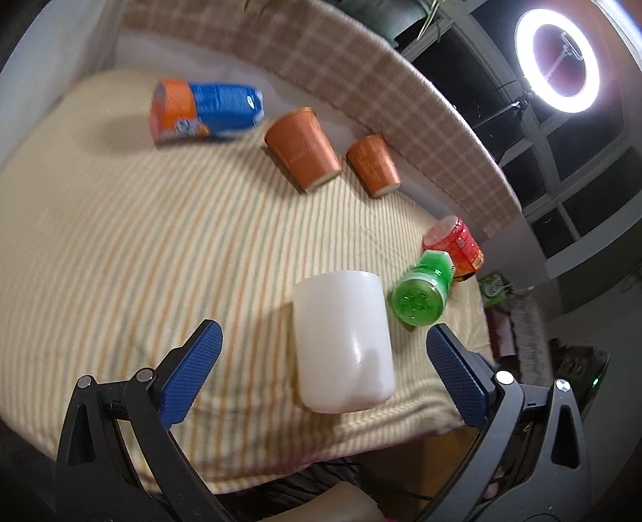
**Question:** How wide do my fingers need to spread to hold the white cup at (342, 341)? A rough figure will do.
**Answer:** 7 centimeters

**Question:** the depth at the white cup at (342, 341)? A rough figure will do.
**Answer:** 15 centimeters

